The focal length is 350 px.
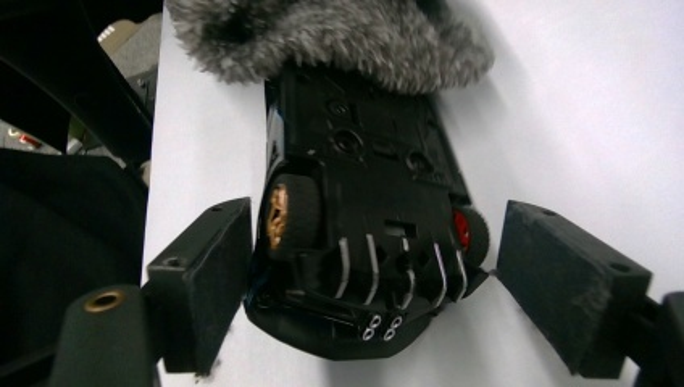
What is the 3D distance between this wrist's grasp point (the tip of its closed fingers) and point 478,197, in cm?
5.4

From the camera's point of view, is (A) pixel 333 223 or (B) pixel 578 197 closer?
(A) pixel 333 223

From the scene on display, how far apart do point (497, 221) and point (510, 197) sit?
0.01 meters

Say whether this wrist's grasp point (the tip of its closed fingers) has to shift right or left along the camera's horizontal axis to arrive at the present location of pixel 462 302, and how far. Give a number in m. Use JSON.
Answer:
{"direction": "right", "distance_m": 0.034}

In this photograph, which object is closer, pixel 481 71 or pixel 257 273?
pixel 257 273

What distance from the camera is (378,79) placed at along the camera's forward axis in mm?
116

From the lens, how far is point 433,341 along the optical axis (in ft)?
0.40

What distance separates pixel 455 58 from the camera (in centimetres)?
13.7

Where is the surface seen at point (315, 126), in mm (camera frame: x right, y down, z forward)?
(-7, -18, 92)

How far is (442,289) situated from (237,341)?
91mm

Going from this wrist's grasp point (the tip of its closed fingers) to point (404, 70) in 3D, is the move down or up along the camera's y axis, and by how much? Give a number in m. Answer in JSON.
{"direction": "up", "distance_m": 0.049}

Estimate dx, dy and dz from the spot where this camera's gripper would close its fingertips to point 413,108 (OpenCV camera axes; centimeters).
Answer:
(1.6, -3.6, 1.0)

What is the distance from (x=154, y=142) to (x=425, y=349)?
0.577ft

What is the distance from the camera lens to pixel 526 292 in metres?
0.08

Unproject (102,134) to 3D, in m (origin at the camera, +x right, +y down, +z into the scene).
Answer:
(-0.296, -0.073, 0.431)

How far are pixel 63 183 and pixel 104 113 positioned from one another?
0.505 ft

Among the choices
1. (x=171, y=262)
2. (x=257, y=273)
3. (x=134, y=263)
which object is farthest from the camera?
(x=134, y=263)

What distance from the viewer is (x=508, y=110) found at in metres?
0.15

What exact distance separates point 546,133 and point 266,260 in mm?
130

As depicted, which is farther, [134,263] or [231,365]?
[134,263]

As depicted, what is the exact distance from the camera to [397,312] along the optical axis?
0.08m

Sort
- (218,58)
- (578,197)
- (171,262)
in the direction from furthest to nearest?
(578,197) → (218,58) → (171,262)

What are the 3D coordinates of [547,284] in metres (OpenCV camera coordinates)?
(0.043, 0.019, 0.073)

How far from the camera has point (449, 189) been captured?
0.333ft

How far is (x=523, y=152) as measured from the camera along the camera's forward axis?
145 mm

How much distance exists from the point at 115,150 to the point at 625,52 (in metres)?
0.52

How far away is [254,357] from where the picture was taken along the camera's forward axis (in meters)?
0.13
